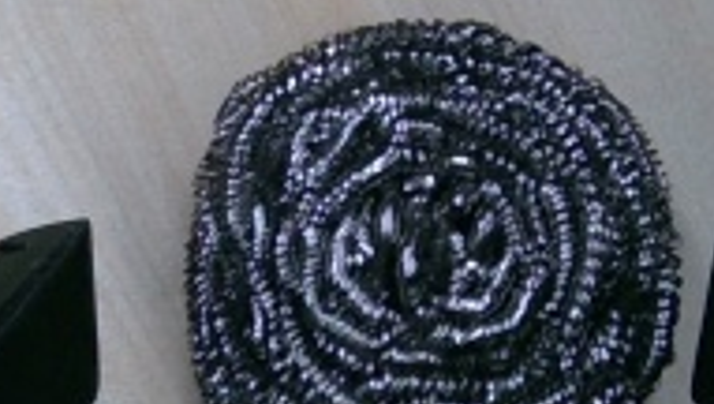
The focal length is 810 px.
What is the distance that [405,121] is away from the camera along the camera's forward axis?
86 millimetres

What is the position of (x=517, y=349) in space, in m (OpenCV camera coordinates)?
(0.017, 0.015, 0.085)

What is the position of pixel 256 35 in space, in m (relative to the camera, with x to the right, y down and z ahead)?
(-0.016, -0.026, 0.128)

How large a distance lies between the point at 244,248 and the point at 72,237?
0.065 ft

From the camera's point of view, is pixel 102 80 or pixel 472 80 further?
pixel 102 80

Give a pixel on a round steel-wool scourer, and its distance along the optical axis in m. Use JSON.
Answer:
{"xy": [435, 267], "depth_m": 0.085}

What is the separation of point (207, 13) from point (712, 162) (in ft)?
0.266

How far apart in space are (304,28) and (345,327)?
2.37 inches

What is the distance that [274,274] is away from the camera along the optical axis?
0.085 m

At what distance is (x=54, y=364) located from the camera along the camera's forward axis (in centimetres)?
8.2

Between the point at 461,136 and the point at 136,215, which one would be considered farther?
the point at 136,215

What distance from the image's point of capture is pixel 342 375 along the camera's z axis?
8.5 centimetres

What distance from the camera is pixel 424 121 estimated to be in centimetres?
8.6

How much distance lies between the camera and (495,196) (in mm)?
85

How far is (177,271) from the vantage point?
0.124 metres

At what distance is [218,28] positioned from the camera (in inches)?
5.03

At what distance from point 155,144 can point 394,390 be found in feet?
0.202
